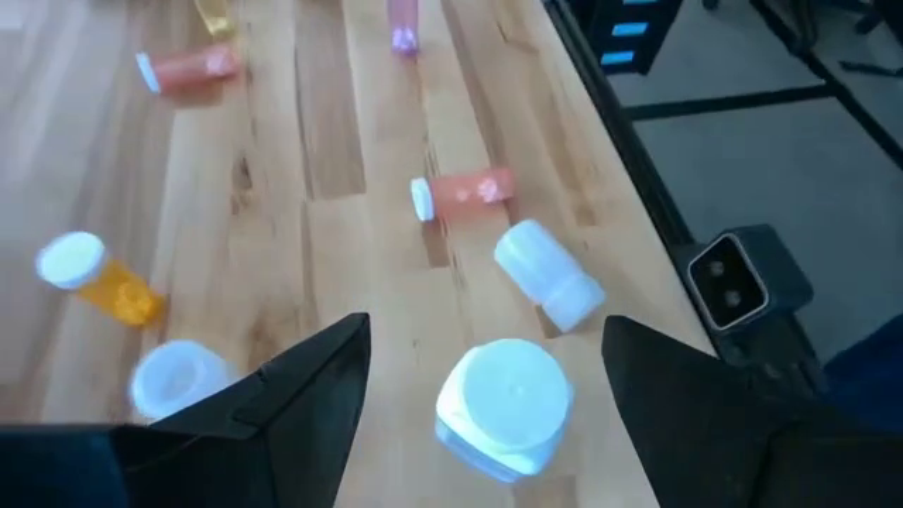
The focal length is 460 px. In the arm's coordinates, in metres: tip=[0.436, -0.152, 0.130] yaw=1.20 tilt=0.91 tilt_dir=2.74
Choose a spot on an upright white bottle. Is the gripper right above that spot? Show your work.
Upright white bottle: pixel (504, 402)
Spot straight below the gripper: (479, 401)
Gap right in the image ~ 0.009 m
Gap up in the image ~ -0.001 m
Image right, in the arm's axes = (cos(yaw), sin(yaw)) = (cos(1.20), sin(1.20)) = (0.362, 0.932)
Image up, in the arm's axes = (-sin(yaw), cos(yaw)) = (-0.932, 0.362)
Move = gap right * image right + gap up * image up = 0.009 * (0.362, 0.932) + (-0.001) * (-0.932, 0.362) = (0.004, 0.008) m
New position = tip + move = (0.436, -0.152) + (0.004, 0.008) = (0.440, -0.144) m
Distance to move = sqrt(0.004**2 + 0.008**2) = 0.009 m
Lined up (within 0.02 m)? 0.009 < 0.02, so yes
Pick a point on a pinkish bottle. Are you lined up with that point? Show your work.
Pinkish bottle: pixel (466, 196)
Spot straight below the gripper: (479, 401)
Gap right in the image ~ 0.001 m
Gap up in the image ~ 0.151 m
Image right, in the arm's axes = (cos(yaw), sin(yaw)) = (cos(1.20), sin(1.20)) = (0.362, 0.932)
Image up, in the arm's axes = (-sin(yaw), cos(yaw)) = (-0.932, 0.362)
Move = gap right * image right + gap up * image up = 0.001 * (0.362, 0.932) + 0.151 * (-0.932, 0.362) = (-0.140, 0.056) m
New position = tip + move = (0.436, -0.152) + (-0.140, 0.056) = (0.296, -0.096) m
Distance to move = sqrt((-0.140)**2 + 0.056**2) = 0.151 m
Lined up (within 0.02 m)? 0.151 >= 0.02, so no
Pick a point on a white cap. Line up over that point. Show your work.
White cap: pixel (178, 380)
Spot straight below the gripper: (479, 401)
Gap right in the image ~ -0.118 m
Gap up in the image ~ 0.013 m
Image right, in the arm's axes = (cos(yaw), sin(yaw)) = (cos(1.20), sin(1.20)) = (0.362, 0.932)
Image up, in the arm's axes = (-sin(yaw), cos(yaw)) = (-0.932, 0.362)
Move = gap right * image right + gap up * image up = -0.118 * (0.362, 0.932) + 0.013 * (-0.932, 0.362) = (-0.055, -0.105) m
New position = tip + move = (0.436, -0.152) + (-0.055, -0.105) = (0.381, -0.257) m
Distance to move = sqrt((-0.055)**2 + (-0.105)**2) = 0.119 m
Lined up to begin with (within 0.02 m)? 0.119 >= 0.02, so no
